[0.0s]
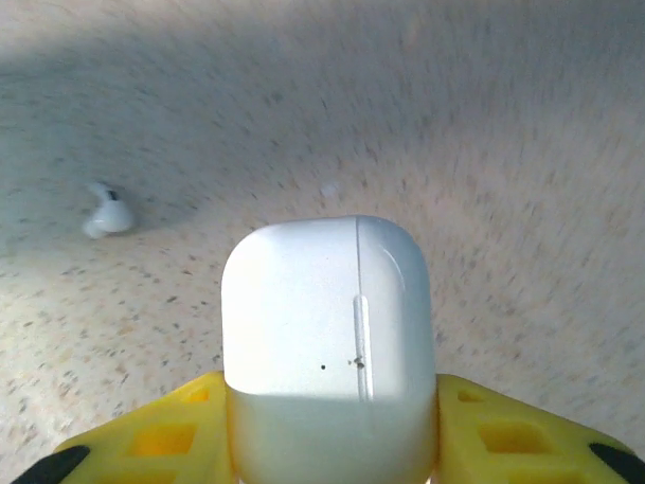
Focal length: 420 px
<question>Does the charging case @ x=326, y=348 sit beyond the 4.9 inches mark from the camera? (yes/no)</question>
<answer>No.</answer>
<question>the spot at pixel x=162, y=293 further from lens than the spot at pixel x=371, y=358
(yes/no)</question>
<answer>Yes.</answer>
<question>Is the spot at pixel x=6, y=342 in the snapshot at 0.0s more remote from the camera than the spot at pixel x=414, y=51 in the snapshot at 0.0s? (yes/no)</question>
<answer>No.</answer>
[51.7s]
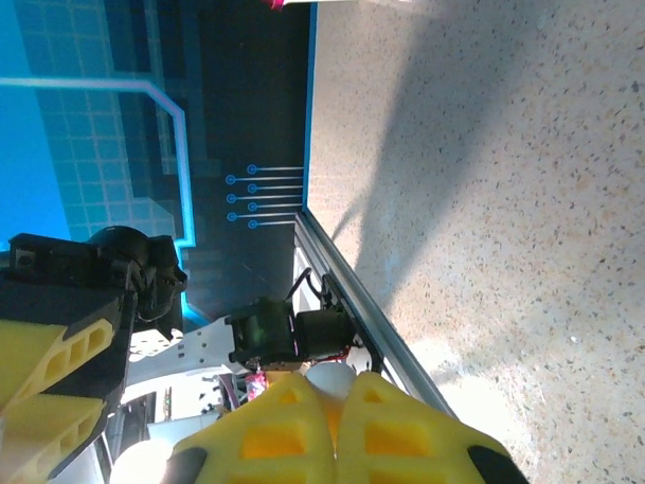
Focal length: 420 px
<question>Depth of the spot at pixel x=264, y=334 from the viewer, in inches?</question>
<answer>19.6 inches.</answer>
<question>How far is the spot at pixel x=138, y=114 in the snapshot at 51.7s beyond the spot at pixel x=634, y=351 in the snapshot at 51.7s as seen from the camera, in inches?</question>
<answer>19.1 inches.</answer>
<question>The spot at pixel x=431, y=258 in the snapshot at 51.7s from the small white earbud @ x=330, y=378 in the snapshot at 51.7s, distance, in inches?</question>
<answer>11.1 inches.</answer>
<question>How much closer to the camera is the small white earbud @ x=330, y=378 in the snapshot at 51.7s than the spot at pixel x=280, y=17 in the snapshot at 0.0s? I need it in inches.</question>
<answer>6.7 inches.</answer>
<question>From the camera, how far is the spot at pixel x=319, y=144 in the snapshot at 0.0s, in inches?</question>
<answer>9.0 inches.</answer>
